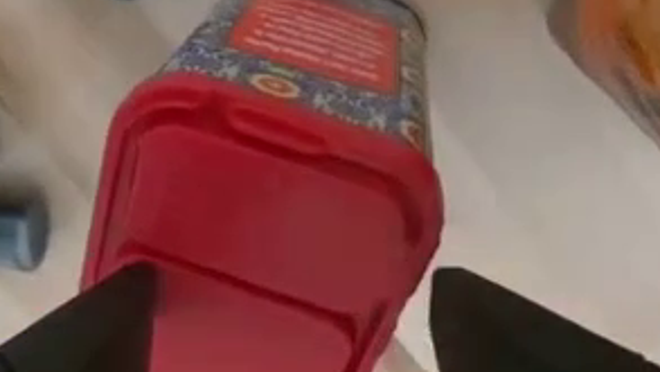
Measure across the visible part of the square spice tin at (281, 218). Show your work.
True size ≈ 5.1 cm
Edge pixels: (101, 158), (428, 267)
Size in pixels = √((428 − 101)² + (267 − 158)²) = 345 px
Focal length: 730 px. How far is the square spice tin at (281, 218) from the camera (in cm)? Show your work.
Distance = focal length × true size / size in pixels = 730 × 5.1 / 345 = 10.8 cm
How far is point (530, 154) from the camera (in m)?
0.175
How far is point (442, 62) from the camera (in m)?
0.169
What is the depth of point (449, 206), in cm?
18.6
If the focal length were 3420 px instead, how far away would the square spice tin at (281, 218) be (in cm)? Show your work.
Distance = focal length × true size / size in pixels = 3420 × 5.1 / 345 = 50.6 cm
